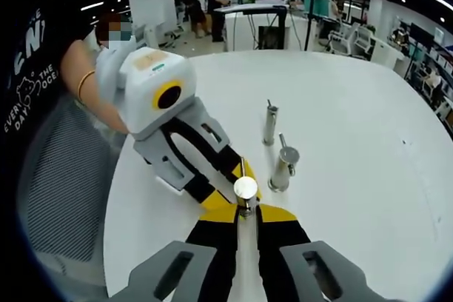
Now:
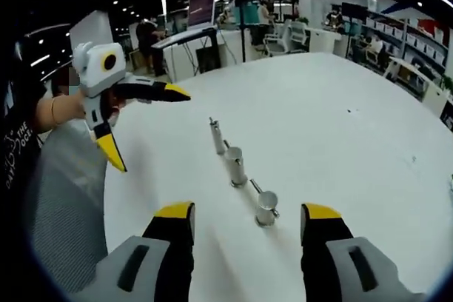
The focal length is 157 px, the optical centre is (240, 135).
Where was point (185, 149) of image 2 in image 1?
[228, 125]
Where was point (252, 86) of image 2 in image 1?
[315, 78]
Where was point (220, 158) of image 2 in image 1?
[265, 148]
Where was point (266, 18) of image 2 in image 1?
[334, 15]
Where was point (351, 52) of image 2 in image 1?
[409, 76]
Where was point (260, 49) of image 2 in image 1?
[324, 44]
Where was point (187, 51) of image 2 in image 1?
[251, 24]
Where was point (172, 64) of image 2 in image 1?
[233, 34]
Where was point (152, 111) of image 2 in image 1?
[201, 74]
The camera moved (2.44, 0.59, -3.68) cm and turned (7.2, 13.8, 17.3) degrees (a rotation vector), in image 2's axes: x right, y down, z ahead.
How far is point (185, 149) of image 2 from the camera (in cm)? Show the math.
Match in image 1: (228, 125)
Lens distortion: small
Without the rotation = (228, 125) rotated by (-7.2, -13.8, -17.3) degrees = (189, 155)
Parallax in y = 155 - 149 = 6 px, too small to triangulate
Depth by eye: about 28.3 cm
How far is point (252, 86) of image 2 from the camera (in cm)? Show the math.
Match in image 1: (315, 78)
Lens distortion: too large to triangulate
Depth by eye: about 45.1 cm
